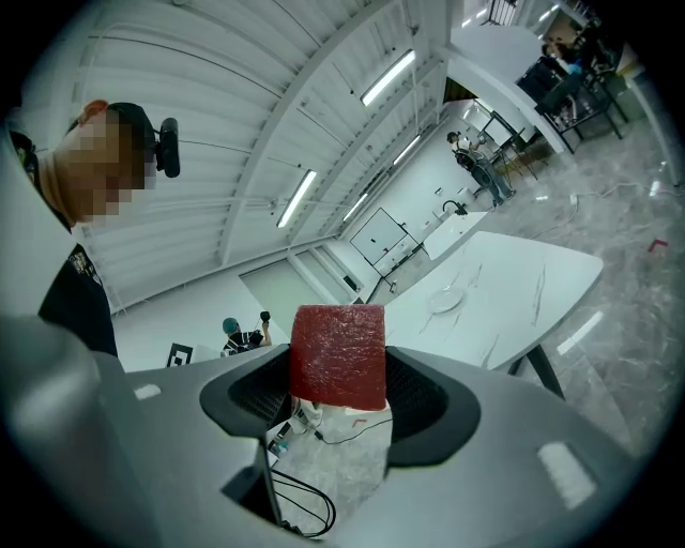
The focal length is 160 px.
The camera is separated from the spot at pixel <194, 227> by 1735 mm.
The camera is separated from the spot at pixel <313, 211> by 3722 mm.
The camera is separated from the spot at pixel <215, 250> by 2437 mm.
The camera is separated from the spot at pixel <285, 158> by 2100 mm.
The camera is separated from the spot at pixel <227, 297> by 2500 mm.
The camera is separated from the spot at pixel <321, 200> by 3584 mm.
